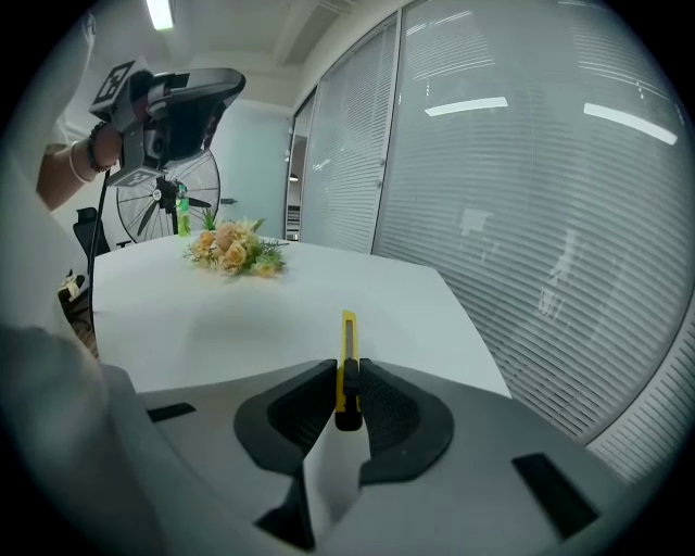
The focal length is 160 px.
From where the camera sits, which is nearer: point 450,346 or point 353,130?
point 450,346

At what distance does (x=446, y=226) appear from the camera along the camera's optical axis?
48.6 cm

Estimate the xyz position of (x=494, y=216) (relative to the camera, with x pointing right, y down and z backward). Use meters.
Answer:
(0.408, -0.172, -0.355)

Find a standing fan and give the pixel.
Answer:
(163,206)

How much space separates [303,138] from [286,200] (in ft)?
3.04

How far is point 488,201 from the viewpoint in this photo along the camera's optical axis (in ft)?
1.18

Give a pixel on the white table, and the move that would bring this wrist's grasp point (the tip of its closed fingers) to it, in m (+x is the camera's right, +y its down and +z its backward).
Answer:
[217,315], offset (-0.156, -0.007, -0.062)

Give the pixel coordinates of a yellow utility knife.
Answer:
[349,358]

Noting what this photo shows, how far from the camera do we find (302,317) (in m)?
0.20

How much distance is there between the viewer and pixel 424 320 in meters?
0.23

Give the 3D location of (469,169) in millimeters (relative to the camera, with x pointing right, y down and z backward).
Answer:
(368, -330, -380)

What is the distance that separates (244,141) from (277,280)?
96.81 inches

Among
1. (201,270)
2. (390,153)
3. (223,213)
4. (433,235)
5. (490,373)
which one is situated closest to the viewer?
(490,373)

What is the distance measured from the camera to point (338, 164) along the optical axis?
3.033 ft

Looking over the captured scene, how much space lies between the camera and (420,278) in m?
0.40

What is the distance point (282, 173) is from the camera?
194.7 centimetres

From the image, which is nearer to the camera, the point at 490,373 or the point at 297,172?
the point at 490,373

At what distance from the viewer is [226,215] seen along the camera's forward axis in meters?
1.77

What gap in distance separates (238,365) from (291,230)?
2705 millimetres

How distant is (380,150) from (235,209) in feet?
6.69
